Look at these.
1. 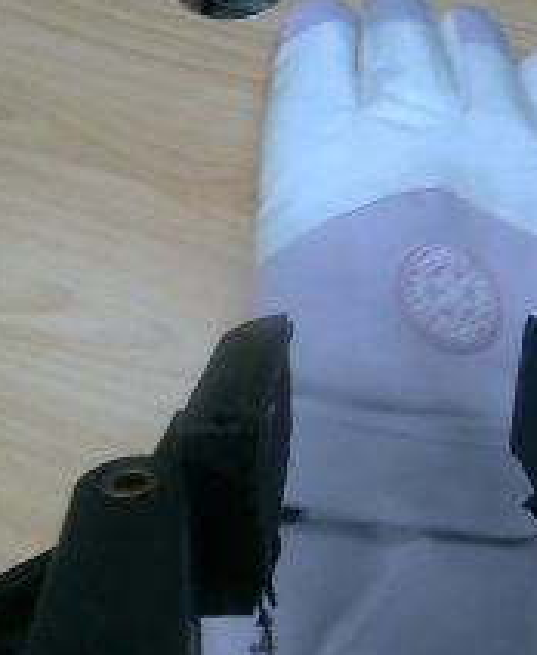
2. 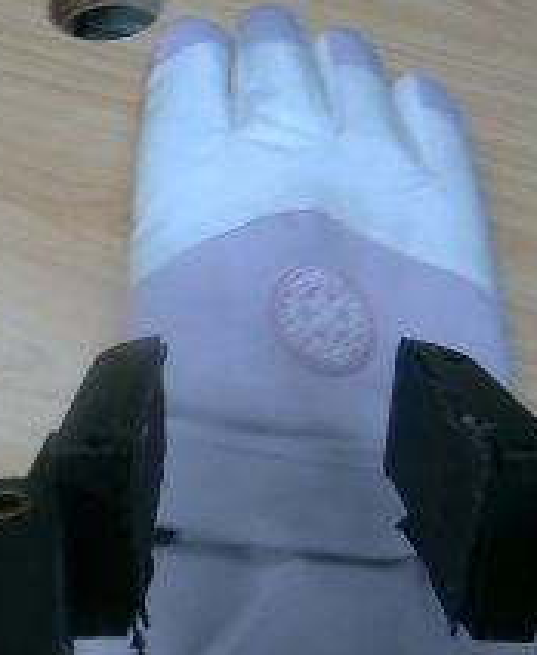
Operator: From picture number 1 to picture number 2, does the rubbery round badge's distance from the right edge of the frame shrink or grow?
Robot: grow
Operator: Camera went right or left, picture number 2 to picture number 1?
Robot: left
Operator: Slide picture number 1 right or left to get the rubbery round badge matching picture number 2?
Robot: left
